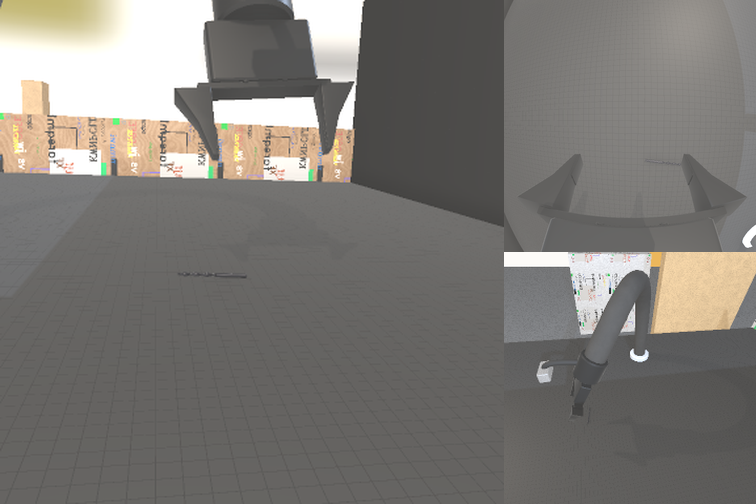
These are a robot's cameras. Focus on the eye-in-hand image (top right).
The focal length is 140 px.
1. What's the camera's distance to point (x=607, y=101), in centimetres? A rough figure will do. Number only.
24
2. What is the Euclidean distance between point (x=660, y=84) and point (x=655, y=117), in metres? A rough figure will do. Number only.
0.06
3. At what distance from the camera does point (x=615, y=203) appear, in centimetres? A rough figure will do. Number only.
25
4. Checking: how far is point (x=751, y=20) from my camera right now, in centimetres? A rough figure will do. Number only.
19
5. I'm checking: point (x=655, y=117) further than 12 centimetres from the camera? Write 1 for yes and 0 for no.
1
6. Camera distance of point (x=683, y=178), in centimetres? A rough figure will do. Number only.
23
